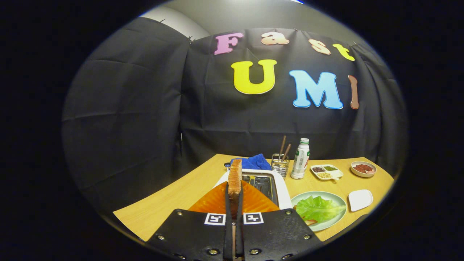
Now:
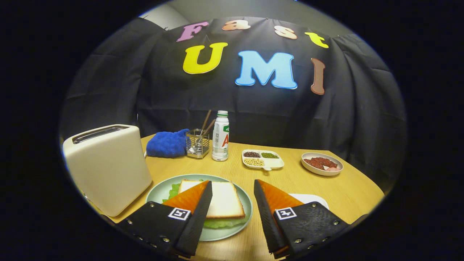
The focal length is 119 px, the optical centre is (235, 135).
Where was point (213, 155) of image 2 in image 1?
[294, 175]
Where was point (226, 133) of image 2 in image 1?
[307, 157]
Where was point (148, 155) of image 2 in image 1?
hidden
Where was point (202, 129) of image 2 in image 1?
[280, 154]
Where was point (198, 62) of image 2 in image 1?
[252, 81]
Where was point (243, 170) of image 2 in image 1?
[319, 183]
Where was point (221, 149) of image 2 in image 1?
[302, 170]
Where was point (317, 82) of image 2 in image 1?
[354, 98]
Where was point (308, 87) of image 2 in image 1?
[348, 104]
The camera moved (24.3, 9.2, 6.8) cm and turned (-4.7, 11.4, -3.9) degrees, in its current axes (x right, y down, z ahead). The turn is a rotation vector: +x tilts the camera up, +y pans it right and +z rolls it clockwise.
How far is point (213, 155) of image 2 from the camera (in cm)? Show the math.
Same point in image 1: (294, 175)
Lens distortion: too large to triangulate
Depth ≈ 45.0 cm
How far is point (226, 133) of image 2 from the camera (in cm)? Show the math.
Same point in image 1: (307, 157)
Lens distortion: too large to triangulate
Depth ≈ 42.3 cm
